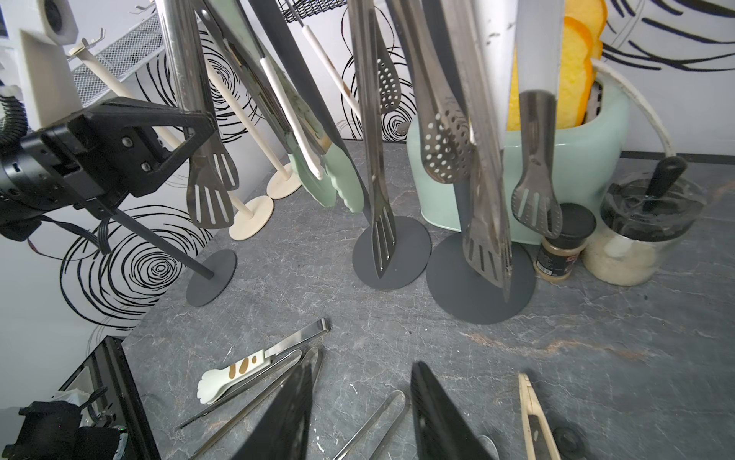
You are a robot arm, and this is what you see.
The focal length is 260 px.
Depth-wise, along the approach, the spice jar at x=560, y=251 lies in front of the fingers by 18 centimetres.
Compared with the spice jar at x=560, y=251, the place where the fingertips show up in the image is lower.
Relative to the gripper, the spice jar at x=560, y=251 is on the right.
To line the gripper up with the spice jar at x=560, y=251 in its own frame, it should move 21 centimetres to the right and 6 centimetres down.
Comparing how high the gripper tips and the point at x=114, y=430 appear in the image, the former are higher.
